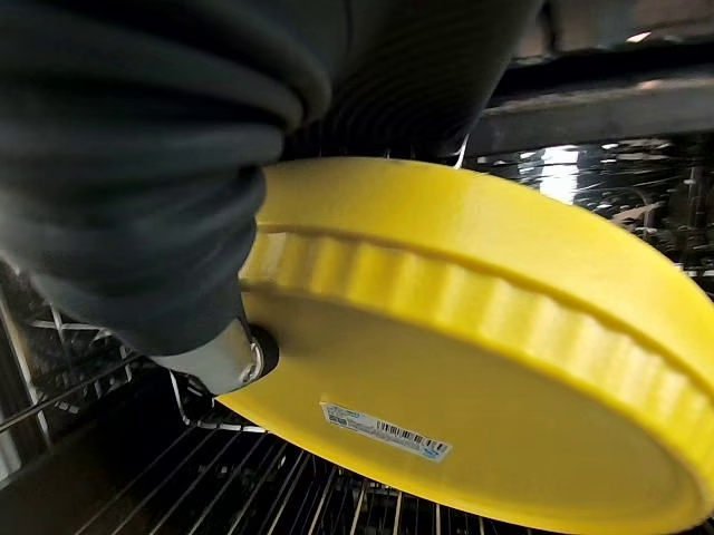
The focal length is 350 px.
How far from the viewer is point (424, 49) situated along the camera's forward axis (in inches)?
2.43

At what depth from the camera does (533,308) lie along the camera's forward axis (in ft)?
0.235

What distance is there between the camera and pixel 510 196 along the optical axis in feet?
0.253

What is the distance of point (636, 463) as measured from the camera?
0.389 ft

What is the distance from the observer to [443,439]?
0.165 m

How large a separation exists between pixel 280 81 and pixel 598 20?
115 mm

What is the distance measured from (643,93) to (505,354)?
0.113m

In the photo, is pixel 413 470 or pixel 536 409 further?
pixel 413 470

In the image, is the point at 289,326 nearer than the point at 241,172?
No

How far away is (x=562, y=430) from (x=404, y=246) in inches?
3.81

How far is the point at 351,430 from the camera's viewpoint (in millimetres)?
192

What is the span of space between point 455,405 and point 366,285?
0.083 m

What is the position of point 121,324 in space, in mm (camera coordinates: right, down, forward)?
(-42, 8, 68)

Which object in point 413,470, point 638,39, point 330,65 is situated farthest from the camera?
point 413,470

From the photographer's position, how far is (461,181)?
0.079m

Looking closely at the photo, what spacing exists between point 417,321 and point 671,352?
2.10 inches

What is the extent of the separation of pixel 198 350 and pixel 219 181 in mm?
45

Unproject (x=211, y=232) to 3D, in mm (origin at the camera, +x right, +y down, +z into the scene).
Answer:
(-23, -9, 62)

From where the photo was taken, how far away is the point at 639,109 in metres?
0.119

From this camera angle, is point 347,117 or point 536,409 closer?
point 347,117

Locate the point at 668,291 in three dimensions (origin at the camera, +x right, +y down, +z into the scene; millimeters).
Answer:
(73, 1, 78)

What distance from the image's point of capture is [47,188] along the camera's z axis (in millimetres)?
47

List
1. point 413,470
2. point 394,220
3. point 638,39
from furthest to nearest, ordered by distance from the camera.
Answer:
point 413,470
point 638,39
point 394,220
